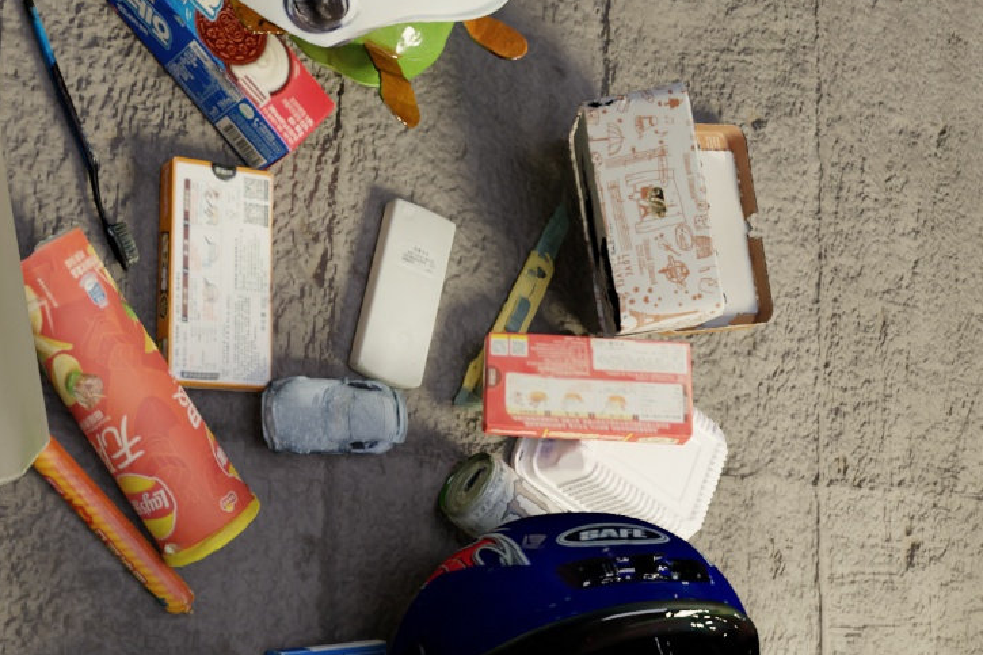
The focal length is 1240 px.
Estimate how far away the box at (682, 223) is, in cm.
99.8
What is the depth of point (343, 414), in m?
0.844
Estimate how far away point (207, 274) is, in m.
0.830
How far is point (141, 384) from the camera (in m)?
0.748
